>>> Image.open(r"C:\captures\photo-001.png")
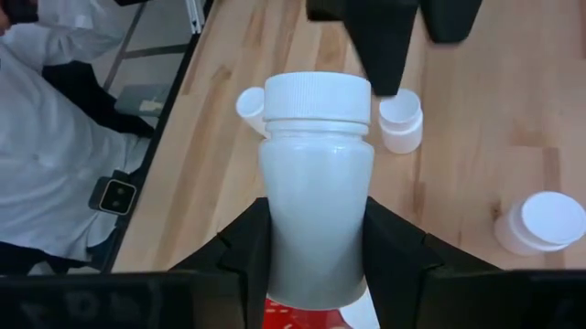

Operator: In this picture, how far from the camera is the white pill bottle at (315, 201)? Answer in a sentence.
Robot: Relative to the camera, the white pill bottle at (315, 201) sits at a depth of 85mm.
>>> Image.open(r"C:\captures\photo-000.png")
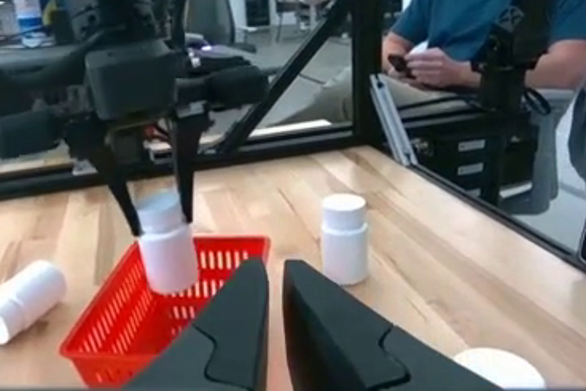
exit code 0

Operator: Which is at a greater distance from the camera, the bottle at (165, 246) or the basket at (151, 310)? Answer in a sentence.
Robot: Between the bottle at (165, 246) and the basket at (151, 310), the one lying at greater depth is the basket.
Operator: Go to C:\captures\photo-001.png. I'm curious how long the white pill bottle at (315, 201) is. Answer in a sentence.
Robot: In the real world, the longest dimension of the white pill bottle at (315, 201) is about 69mm.
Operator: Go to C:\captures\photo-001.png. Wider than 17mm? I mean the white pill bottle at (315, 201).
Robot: Yes
